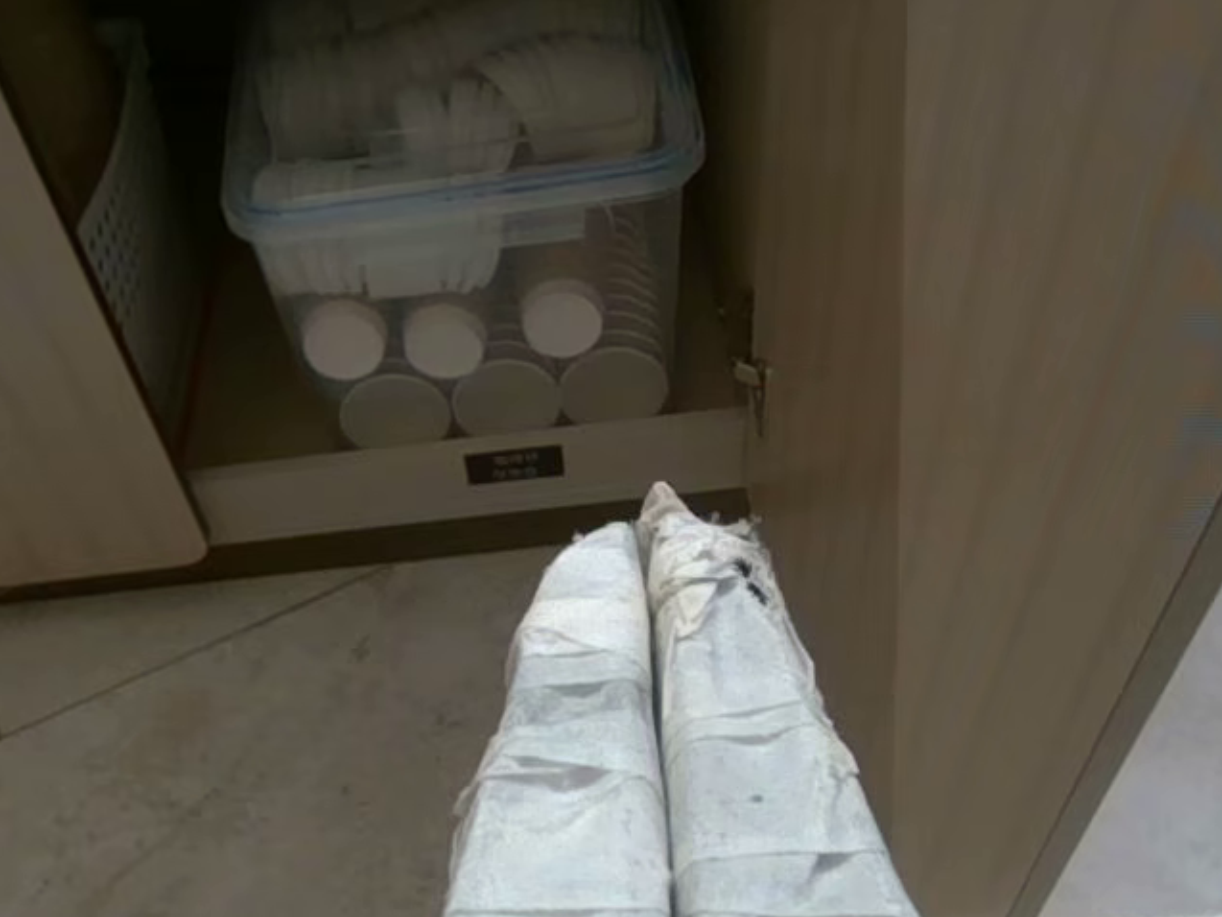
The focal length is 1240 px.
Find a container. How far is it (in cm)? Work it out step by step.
Position in the image: (467, 116)
Opposite edges: (225, 212), (700, 158)
Size in pixels = √((700 − 225)² + (212 − 158)²) = 478 px
Real size ≈ 29.2 cm
Depth = focal length × real size ÷ size in pixels = 1240 × 29.2 ÷ 478 = 75.7 cm
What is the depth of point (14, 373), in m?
0.764
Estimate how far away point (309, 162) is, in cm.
79.5
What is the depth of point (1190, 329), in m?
0.328
